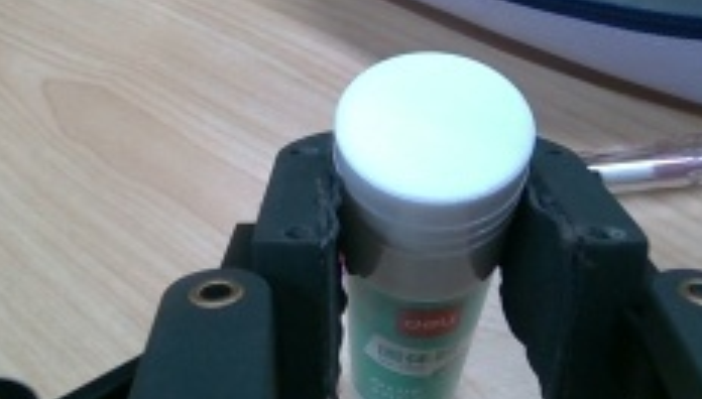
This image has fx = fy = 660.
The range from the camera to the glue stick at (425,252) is 0.085 m.
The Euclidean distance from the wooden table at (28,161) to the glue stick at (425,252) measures 0.185 m.
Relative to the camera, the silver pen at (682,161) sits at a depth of 0.183 m.
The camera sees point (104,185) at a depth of 0.215 m.
